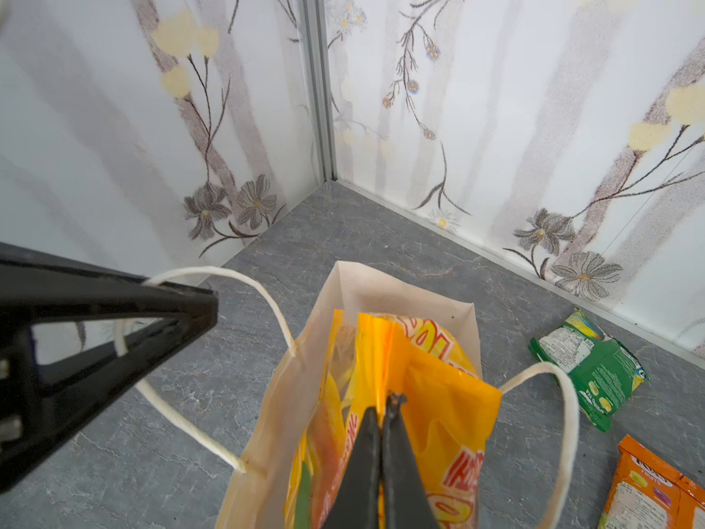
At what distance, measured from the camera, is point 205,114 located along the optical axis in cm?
48.7

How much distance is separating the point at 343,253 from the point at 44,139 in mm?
416

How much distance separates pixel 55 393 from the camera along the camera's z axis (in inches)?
4.90

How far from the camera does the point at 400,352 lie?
3.68 inches

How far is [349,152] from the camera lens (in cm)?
69.7

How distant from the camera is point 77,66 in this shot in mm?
357

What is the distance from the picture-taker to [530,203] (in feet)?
1.659

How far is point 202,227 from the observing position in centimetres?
57.5

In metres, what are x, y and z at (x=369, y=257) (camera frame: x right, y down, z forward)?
(0.037, -0.015, 0.591)

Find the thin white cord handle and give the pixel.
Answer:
[267,302]

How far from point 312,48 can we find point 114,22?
0.302 m

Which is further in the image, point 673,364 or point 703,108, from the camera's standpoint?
point 673,364

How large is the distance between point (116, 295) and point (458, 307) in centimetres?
19.8

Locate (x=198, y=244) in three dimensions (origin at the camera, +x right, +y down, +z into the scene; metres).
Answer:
(-0.280, -0.037, 0.584)

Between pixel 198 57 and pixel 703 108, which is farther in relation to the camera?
pixel 198 57

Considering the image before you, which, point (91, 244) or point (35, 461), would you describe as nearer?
point (35, 461)

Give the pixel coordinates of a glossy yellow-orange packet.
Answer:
(446, 402)

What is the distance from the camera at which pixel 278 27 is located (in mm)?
506

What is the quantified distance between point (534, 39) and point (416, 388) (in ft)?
1.567
